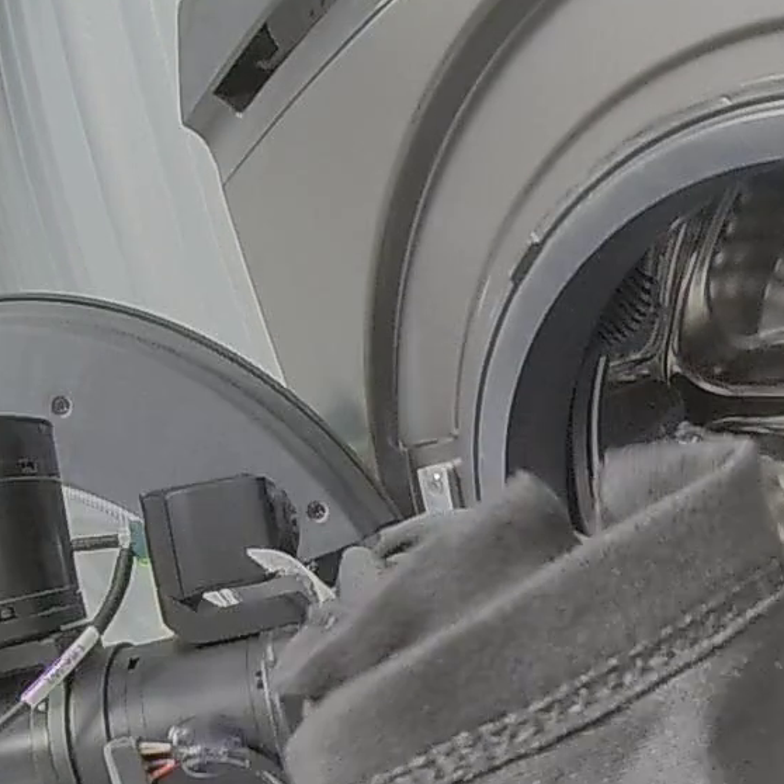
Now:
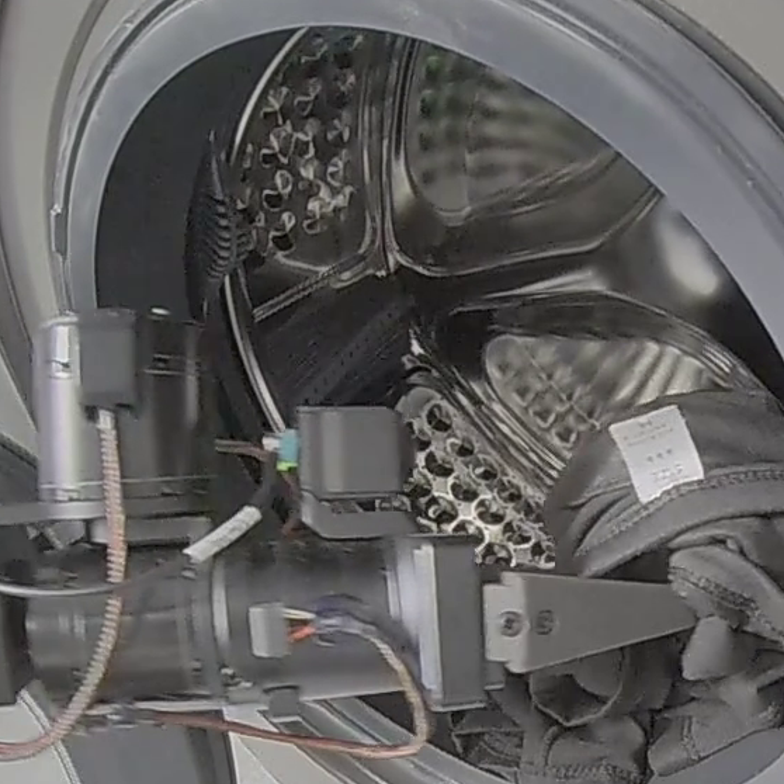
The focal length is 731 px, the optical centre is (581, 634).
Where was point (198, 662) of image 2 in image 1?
moved
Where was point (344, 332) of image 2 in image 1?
[642, 423]
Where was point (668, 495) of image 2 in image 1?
moved
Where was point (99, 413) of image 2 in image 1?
moved
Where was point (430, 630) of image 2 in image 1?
moved
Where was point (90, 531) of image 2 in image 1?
moved
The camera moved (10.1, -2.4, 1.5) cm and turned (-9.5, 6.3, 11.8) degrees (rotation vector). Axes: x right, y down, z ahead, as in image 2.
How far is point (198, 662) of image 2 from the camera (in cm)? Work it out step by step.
Same point in image 1: it moved, so can't triangulate
Depth ≈ 20.1 cm
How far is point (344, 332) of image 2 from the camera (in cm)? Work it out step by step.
Same point in image 1: (642, 423)
Lens distortion: too large to triangulate
Depth ≈ 47.3 cm
